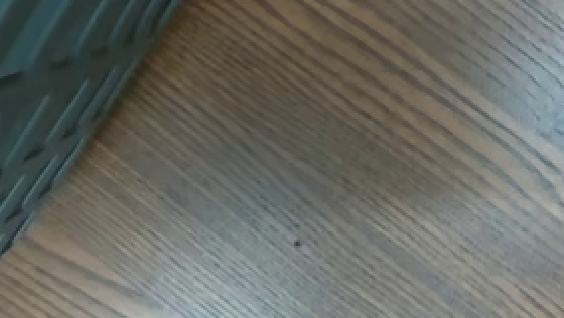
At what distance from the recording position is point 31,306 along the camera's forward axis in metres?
0.322

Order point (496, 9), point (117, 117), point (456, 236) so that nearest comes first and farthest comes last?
point (496, 9) < point (456, 236) < point (117, 117)

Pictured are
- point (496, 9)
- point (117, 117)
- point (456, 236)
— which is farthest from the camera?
point (117, 117)

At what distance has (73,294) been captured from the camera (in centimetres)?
31.5

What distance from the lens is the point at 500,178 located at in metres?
0.260

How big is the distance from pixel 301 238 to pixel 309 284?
0.86 inches

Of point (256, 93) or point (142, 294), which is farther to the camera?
point (142, 294)

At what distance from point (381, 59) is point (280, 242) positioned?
9.0 cm

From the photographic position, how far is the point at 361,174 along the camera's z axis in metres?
0.272

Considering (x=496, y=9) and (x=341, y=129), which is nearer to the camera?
(x=496, y=9)

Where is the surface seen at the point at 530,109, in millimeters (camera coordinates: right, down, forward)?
(98, -19, 252)

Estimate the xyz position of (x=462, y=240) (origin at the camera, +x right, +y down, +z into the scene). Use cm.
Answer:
(7.6, 3.4, 26.9)

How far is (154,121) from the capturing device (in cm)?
28.7

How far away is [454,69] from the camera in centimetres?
25.5

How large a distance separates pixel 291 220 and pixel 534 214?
10.2cm

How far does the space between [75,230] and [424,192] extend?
160 mm

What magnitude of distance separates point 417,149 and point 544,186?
0.053m

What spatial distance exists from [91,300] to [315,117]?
0.140 metres

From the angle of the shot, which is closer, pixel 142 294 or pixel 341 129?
pixel 341 129

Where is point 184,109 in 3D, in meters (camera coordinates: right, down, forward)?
(-0.041, -0.021, 0.283)

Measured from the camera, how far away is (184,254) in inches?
11.73

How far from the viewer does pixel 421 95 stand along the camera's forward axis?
0.852ft

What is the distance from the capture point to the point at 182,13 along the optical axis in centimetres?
27.4
